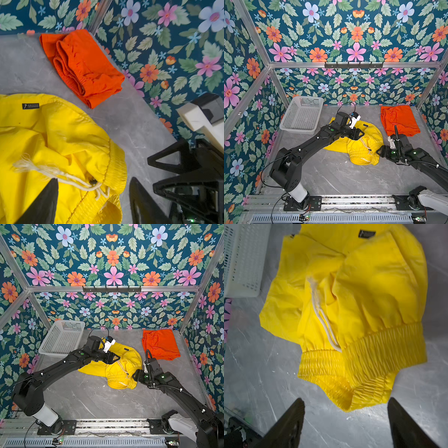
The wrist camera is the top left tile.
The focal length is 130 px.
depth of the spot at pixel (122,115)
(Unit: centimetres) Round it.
The camera is 50 centimetres from the spot at pixel (122,115).
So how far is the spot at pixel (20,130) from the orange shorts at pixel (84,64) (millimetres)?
I get 310 millimetres.
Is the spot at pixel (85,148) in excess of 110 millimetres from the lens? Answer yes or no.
yes
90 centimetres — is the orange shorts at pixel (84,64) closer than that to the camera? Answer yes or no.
yes
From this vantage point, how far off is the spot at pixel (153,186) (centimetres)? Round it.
It's 20 centimetres away.
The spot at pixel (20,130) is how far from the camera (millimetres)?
Depth: 249 millimetres.
